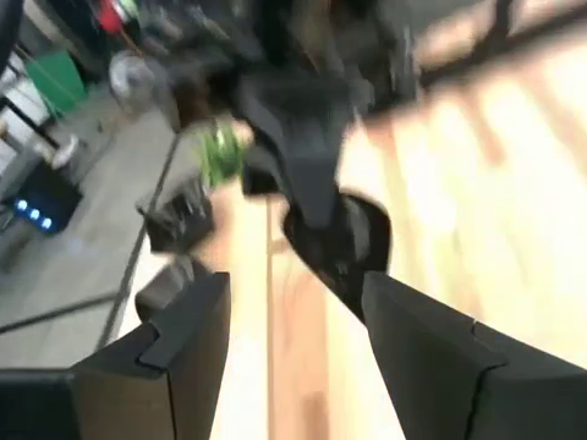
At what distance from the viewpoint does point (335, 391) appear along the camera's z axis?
1.455 ft

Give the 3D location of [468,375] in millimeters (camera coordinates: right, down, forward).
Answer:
(27, 24, 63)

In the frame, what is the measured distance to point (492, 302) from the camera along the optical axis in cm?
42.8

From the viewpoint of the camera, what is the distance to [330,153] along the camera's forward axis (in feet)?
0.695

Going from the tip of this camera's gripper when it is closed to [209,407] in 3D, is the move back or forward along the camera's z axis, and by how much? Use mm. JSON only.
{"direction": "back", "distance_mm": 28}

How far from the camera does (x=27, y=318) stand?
2.569m

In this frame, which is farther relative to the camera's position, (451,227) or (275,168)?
(451,227)

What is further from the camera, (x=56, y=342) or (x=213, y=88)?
(x=56, y=342)

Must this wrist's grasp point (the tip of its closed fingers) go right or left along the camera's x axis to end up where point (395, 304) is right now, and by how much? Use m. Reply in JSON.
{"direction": "right", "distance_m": 0.020}

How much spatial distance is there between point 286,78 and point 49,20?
5.534 m

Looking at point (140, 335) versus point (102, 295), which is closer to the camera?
point (140, 335)

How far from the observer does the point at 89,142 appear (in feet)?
14.543

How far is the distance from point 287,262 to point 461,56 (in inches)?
17.62

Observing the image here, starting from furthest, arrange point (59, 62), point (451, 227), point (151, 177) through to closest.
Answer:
1. point (59, 62)
2. point (151, 177)
3. point (451, 227)

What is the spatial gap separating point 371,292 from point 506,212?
453 mm

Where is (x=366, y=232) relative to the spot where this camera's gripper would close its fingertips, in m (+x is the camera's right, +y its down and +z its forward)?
(0.033, -0.014, 0.082)

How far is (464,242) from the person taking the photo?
1.602 ft

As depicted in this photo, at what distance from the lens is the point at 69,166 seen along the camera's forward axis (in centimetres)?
400.8

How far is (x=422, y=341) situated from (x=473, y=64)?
71.4 centimetres

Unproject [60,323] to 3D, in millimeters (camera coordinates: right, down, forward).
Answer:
(-1451, 643, 2341)

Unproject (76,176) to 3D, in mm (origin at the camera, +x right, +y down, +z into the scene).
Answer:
(-2248, -451, 3927)

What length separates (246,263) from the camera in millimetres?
420

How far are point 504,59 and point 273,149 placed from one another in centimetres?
58.9

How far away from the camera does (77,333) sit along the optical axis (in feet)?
7.198

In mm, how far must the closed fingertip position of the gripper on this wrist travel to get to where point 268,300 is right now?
273

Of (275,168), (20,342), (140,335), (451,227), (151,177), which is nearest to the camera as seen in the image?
(140,335)

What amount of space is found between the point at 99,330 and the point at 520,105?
2.215 m
